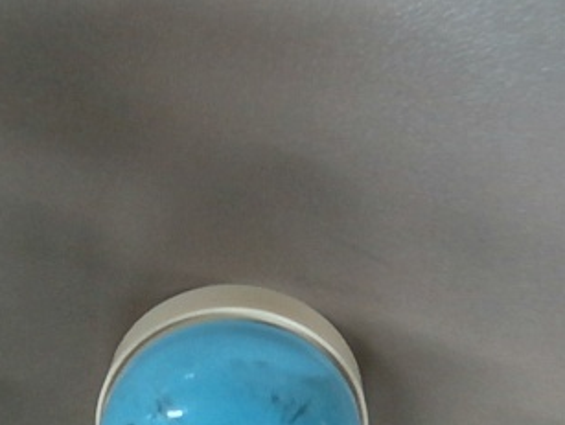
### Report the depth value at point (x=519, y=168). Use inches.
6.3 inches

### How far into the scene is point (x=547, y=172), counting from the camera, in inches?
6.3 inches

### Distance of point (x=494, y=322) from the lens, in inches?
6.7 inches

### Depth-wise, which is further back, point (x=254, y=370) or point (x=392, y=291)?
point (x=392, y=291)

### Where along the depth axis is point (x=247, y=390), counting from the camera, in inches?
5.6 inches

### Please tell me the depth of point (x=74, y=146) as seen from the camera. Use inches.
6.2 inches

